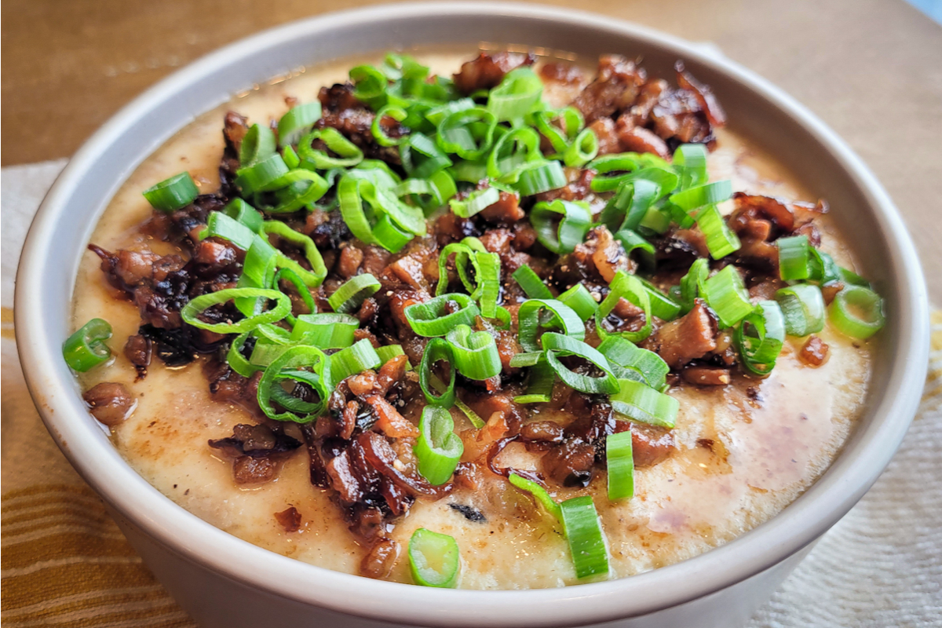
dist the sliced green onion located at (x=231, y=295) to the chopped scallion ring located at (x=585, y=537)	2.8 in
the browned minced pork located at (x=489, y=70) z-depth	8.1 in
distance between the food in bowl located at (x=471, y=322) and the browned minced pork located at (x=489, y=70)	3.1 in
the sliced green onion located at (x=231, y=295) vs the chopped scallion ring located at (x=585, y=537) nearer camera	the chopped scallion ring
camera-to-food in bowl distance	6.1 in
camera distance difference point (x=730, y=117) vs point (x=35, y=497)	1.7 in
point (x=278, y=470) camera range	5.6 in
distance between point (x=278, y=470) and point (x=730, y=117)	5.4 in
